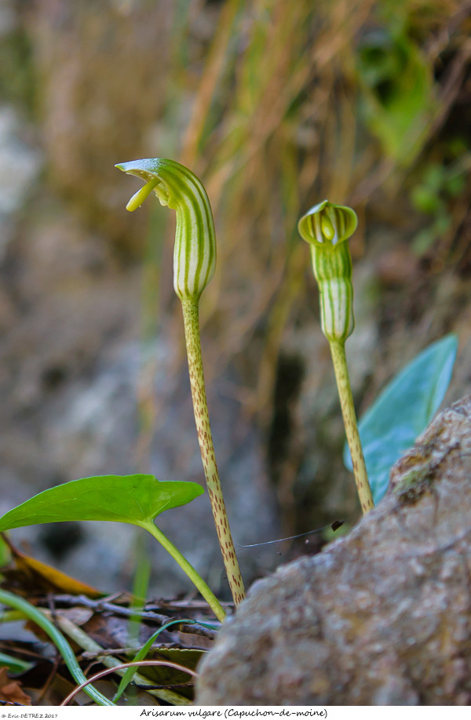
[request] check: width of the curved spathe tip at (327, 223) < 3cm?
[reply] Yes.
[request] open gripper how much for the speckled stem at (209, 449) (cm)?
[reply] 0.4
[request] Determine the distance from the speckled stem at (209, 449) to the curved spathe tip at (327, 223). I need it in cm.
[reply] 8.0
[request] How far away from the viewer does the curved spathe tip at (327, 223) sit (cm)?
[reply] 24.1
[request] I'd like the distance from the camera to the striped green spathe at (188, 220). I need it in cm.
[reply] 22.2
